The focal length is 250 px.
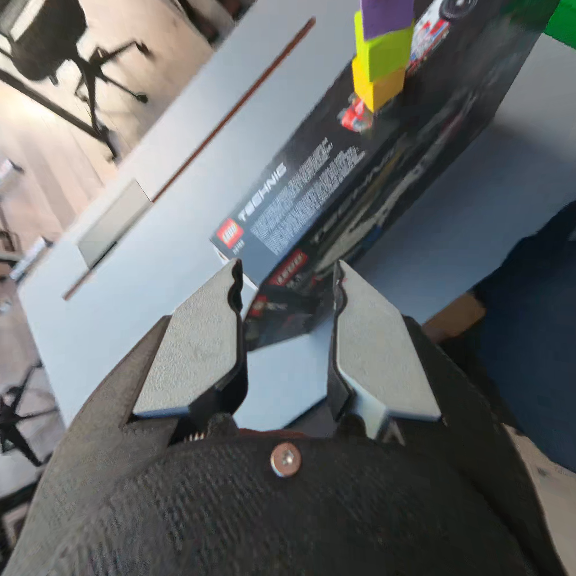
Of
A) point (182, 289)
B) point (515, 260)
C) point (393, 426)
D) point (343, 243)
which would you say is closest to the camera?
point (393, 426)

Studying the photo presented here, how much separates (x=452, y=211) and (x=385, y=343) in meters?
0.411

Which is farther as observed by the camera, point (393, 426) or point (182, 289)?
point (182, 289)

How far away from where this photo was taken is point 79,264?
682mm

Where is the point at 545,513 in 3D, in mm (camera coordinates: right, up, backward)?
(914, -801, -897)

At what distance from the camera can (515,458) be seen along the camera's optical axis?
2.13 inches

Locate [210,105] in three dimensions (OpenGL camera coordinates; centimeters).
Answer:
(-18.1, 42.9, -58.3)

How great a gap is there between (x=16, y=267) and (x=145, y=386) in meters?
2.709

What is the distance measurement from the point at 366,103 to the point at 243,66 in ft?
1.802

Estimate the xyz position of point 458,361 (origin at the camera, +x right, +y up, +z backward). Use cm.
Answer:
(32.0, -13.8, -47.0)

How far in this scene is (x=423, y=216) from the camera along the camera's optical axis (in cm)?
40.6

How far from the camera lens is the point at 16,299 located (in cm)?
202.0

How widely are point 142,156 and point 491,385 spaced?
887mm

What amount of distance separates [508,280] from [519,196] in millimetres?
126

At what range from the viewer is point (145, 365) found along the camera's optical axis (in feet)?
0.243

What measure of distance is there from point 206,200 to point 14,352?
250.7 centimetres

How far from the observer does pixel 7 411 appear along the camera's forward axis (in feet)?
5.322

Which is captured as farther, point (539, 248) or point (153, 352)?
point (539, 248)

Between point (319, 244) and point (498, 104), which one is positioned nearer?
point (319, 244)

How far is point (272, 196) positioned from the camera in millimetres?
209

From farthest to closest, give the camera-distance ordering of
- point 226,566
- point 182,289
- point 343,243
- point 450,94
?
point 182,289, point 343,243, point 450,94, point 226,566

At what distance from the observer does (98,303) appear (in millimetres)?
641

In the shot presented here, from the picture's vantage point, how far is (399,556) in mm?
39
